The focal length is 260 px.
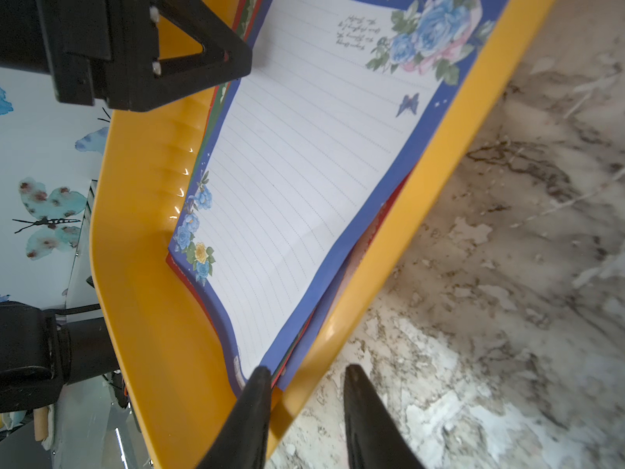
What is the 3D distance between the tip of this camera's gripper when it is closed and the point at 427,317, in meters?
0.072

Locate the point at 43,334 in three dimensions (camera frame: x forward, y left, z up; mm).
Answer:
(255, 274, -95)

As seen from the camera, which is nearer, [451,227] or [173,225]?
[451,227]

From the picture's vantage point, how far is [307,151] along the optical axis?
0.490 ft

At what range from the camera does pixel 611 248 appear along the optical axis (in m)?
0.099

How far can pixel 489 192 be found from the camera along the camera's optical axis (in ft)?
0.396

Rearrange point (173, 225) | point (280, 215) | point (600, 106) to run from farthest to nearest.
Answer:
point (173, 225) > point (280, 215) > point (600, 106)

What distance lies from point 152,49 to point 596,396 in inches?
8.63

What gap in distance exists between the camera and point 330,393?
0.163m

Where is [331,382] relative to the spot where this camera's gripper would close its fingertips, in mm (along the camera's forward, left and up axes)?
(67, -15, -34)

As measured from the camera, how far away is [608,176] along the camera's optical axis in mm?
101

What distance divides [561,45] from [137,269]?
0.300m

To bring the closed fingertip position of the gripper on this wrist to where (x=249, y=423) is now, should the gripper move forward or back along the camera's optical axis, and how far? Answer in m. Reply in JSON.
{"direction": "back", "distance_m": 0.027}

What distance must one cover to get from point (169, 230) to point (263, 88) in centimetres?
16.2

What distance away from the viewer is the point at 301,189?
0.151 metres

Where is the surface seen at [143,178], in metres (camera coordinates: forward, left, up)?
(0.226, 0.151, 0.046)

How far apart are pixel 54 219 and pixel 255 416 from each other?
1.985ft

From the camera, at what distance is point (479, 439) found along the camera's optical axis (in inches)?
4.71

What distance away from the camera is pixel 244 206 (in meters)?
0.185

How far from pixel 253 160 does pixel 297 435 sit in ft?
0.579

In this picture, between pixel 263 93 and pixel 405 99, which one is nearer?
pixel 405 99

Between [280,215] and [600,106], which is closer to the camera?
[600,106]

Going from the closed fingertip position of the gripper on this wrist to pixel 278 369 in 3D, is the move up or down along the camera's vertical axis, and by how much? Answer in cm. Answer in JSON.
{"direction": "down", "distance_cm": 2.6}

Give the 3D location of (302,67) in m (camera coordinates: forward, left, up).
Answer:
(0.156, 0.007, 0.093)

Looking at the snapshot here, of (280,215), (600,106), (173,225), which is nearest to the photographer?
(600,106)

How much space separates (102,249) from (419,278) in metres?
0.249

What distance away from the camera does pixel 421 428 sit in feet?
0.437
